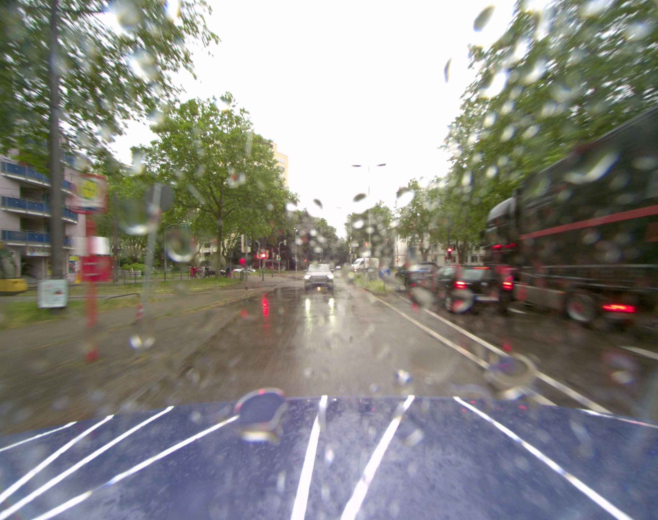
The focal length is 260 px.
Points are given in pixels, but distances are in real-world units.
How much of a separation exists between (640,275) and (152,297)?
57.0 feet

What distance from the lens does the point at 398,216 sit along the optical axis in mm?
52433

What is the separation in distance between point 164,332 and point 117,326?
5.83 feet

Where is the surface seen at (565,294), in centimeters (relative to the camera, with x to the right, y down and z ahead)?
(571, 84, 630)

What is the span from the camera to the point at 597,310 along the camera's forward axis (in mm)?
5477

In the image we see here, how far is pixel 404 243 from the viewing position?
6613cm

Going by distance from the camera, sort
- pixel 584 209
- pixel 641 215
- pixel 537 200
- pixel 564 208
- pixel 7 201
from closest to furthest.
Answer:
pixel 641 215 → pixel 584 209 → pixel 564 208 → pixel 537 200 → pixel 7 201

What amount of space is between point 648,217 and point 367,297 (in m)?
8.83

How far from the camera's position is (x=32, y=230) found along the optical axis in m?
23.1

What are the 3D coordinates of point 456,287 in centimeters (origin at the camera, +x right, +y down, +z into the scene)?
(358, 79, 731)

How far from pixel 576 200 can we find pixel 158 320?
11.5 metres

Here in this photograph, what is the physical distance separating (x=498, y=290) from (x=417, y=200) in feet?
152

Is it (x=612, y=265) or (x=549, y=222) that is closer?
(x=612, y=265)

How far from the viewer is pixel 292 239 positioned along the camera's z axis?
64092 mm

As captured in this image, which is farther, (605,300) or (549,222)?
(549,222)

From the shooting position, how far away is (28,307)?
9.04 m

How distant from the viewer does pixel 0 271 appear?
11.4 m

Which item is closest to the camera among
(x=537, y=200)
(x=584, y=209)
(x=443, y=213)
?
(x=584, y=209)

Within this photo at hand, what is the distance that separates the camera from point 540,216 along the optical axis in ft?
23.5

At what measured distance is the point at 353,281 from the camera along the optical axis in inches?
805

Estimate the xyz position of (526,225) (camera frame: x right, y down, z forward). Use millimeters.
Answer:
(5967, -1022, 7927)

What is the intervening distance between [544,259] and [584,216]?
1485mm

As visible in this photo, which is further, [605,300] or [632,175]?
[605,300]
